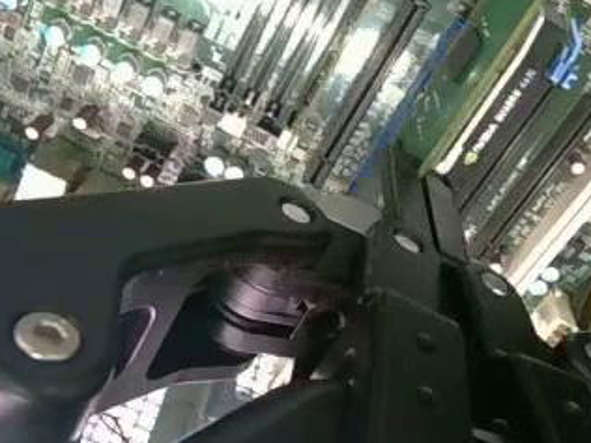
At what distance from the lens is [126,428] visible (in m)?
0.259

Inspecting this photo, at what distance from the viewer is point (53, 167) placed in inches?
12.12

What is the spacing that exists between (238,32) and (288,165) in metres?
0.060

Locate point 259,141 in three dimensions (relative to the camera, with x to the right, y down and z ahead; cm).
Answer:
(-1.5, -3.4, 31.4)

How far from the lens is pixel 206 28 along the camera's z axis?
294 millimetres

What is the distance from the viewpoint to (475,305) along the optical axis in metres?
0.122

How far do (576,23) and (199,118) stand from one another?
6.08 inches

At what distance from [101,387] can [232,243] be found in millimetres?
35

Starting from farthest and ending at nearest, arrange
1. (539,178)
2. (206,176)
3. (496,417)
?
(206,176)
(539,178)
(496,417)

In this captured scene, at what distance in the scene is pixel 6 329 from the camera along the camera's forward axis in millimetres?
74

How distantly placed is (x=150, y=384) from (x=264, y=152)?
22.1 cm

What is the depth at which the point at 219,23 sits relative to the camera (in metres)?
0.292

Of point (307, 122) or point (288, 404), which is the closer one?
point (288, 404)

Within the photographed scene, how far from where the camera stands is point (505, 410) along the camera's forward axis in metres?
0.100

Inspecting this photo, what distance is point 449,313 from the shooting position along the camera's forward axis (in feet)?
0.423

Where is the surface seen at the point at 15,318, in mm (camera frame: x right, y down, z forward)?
(-28, 10, 76)

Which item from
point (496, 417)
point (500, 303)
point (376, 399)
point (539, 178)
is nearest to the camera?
point (376, 399)

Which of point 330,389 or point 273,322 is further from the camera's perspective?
point 273,322

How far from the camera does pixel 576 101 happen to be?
0.290 metres

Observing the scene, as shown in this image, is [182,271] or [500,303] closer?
[182,271]

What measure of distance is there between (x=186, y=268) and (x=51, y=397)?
0.113 feet

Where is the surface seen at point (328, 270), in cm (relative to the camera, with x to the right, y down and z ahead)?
(0.5, 0.8, 12.0)

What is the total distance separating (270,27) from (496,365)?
0.211m
